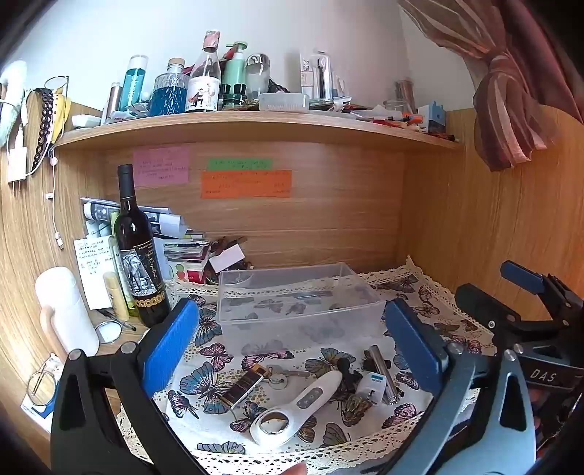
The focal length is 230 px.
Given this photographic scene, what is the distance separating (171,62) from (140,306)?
1.360 ft

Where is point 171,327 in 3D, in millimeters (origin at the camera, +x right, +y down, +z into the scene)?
(-50, 38, 78)

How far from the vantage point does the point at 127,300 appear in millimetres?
341

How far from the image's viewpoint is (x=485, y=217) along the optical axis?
0.305 meters

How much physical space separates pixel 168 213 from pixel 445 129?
591mm

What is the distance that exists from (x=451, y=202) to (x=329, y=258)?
0.337 m

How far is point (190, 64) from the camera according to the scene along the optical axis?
1.157 ft

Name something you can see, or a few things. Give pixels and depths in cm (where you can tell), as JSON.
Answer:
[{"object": "butterfly cloth", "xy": [204, 369], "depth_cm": 26.4}, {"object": "wine bottle", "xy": [136, 252], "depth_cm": 29.2}, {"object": "metal tube", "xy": [383, 372]}, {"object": "cluttered shelf", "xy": [255, 125]}, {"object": "clear plastic bin", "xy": [314, 285]}, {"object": "brown lighter", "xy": [242, 387], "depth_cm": 23.1}]

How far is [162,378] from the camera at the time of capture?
62 mm

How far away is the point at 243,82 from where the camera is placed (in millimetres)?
337

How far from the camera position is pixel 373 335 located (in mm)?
348

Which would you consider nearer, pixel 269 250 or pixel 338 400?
pixel 338 400

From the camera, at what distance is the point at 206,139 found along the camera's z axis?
0.405 meters

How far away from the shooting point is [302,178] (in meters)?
0.508

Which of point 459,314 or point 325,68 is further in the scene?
point 325,68

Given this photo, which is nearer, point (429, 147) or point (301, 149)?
point (429, 147)

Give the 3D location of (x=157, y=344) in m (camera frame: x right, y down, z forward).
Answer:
(-0.051, 0.041, 0.067)

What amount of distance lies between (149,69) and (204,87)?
307mm
